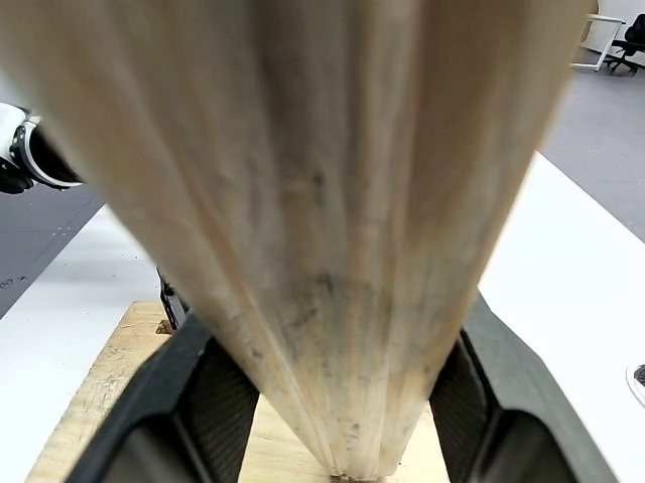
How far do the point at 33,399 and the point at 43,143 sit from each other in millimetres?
219

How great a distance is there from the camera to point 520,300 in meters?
0.28

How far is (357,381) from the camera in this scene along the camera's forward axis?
0.06 m

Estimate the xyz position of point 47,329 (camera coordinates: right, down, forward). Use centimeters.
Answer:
(-25.8, 6.5, 27.5)

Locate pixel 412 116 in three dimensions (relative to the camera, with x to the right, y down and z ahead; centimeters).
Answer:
(0.9, -1.6, 3.5)

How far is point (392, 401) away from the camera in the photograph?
0.07m

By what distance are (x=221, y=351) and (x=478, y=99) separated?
0.195 ft

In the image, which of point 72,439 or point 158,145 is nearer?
point 158,145

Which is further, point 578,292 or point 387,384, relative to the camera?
point 578,292

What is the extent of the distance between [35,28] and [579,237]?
423 mm

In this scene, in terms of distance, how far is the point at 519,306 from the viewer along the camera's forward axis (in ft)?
0.89

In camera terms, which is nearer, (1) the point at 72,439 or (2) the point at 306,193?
(2) the point at 306,193

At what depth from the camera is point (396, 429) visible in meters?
0.08

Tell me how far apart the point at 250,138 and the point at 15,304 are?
15.91 inches

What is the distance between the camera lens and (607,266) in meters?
0.30

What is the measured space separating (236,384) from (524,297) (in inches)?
11.32

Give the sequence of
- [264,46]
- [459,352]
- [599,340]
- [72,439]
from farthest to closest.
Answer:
[599,340], [72,439], [459,352], [264,46]

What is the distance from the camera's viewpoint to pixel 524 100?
35mm

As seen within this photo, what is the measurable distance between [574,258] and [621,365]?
0.394ft

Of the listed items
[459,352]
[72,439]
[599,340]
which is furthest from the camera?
[599,340]

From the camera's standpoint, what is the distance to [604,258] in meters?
0.31

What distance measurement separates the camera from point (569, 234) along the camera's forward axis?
0.34m

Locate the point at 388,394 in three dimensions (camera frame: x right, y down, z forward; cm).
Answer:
(1.2, 3.0, 6.6)
